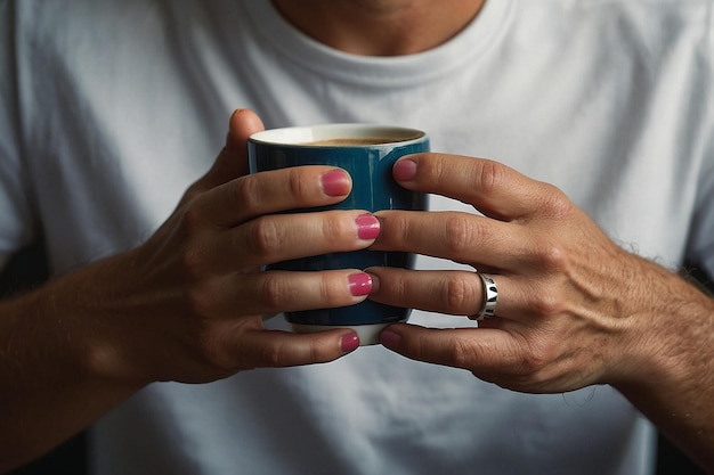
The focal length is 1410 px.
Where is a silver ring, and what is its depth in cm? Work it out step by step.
Position in the image: (487, 299)
Endpoints: (484, 319), (489, 276)
Size in pixels = sqrt((489 - 484)^2 + (319 - 276)^2) = 43 px
Real size ≈ 2.1 cm
Distance from the camera = focal length * real size / size in pixels = 1410 * 2.1 / 43 = 68.9 cm
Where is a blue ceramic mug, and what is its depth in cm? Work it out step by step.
Position in the image: (364, 195)
Endpoints: (339, 124), (362, 343)
Size in pixels = sqrt((362 - 339)^2 + (343 - 124)^2) = 220 px
Real size ≈ 10.4 cm
Distance from the camera = focal length * real size / size in pixels = 1410 * 10.4 / 220 = 66.7 cm
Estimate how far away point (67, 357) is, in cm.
78.1
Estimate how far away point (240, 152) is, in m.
0.750
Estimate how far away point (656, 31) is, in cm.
90.6
